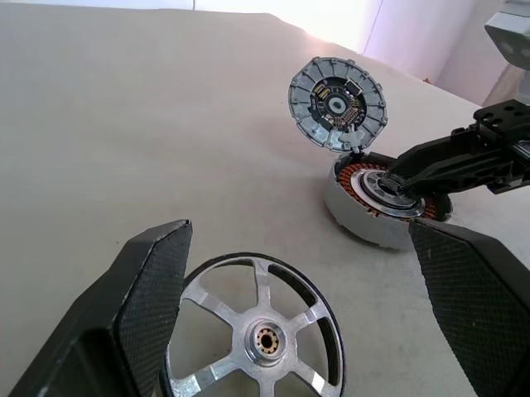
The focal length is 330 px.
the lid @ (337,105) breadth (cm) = 7.8
